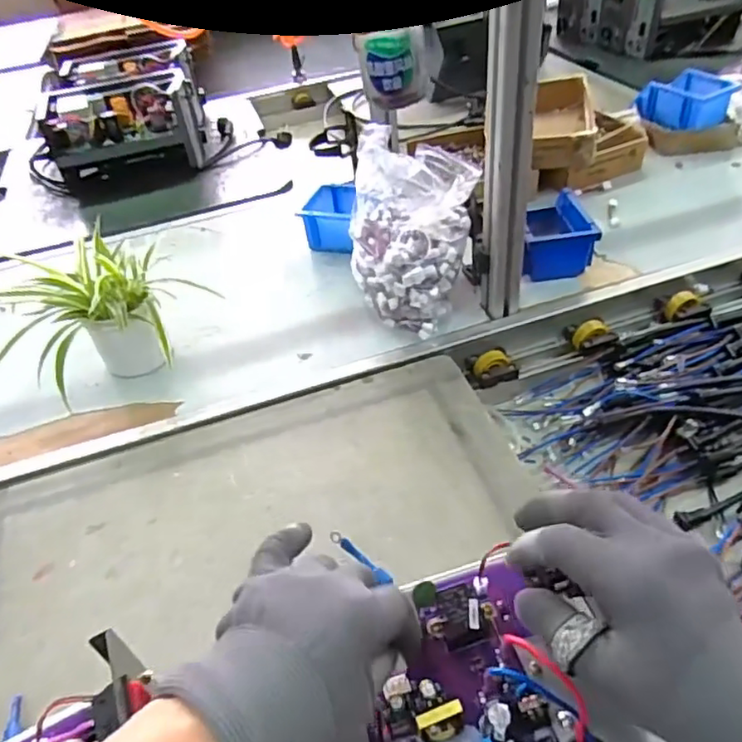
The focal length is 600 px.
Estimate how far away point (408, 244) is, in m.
0.717
